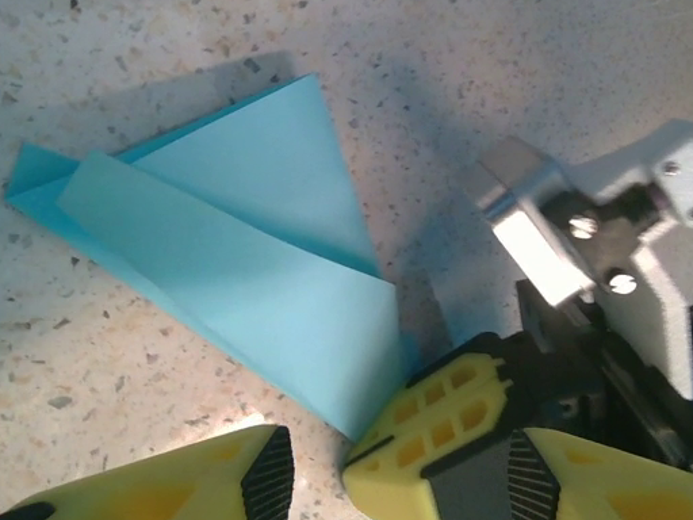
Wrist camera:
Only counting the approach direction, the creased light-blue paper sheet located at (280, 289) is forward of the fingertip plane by 2 inches.
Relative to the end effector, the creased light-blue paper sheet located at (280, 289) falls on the left.
